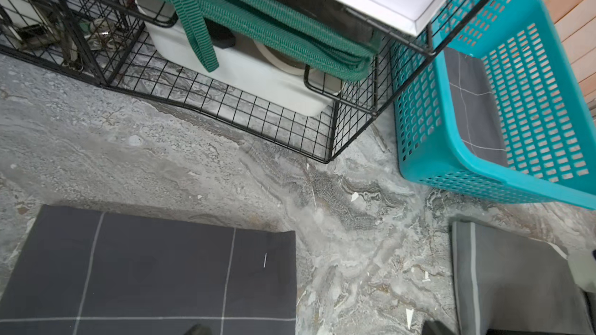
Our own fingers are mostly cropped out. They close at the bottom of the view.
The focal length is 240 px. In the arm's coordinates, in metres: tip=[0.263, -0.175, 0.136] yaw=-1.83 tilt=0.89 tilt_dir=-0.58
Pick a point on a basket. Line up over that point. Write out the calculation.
Basket: pixel (559, 167)
Spot straight below the gripper: (268, 309)
Gap right in the image ≈ 0.360 m
Gap up in the image ≈ 0.153 m
Image right, in the arm's axes = (cos(yaw), sin(yaw)) = (cos(-1.83), sin(-1.83)) = (-0.256, -0.967)
Image up, in the arm's axes = (-sin(yaw), cos(yaw)) = (0.967, -0.256)
Move = gap right × image right + gap up × image up = 0.360 × (-0.256, -0.967) + 0.153 × (0.967, -0.256) = (0.056, -0.387) m
Target = tip + move = (0.263, -0.175) + (0.056, -0.387) = (0.319, -0.562) m
Length of the move = √(0.056² + (-0.387)²) = 0.391 m
Lined up before the move (within 0.02 m)? 0.391 ≥ 0.02, so no
